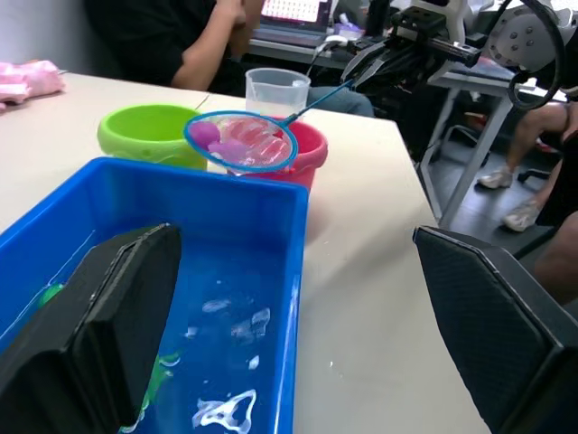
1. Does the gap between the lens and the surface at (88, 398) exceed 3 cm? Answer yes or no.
Yes
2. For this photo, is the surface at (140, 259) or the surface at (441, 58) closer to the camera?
surface at (140, 259)
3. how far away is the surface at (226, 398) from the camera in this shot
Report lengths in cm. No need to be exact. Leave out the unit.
22
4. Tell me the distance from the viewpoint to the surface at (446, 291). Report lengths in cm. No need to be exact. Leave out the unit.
8
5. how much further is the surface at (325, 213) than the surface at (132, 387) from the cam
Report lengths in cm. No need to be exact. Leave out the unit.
37
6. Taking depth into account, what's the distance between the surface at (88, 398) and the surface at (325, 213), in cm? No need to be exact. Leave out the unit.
39
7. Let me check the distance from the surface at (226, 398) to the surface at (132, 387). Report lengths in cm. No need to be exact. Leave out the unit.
17
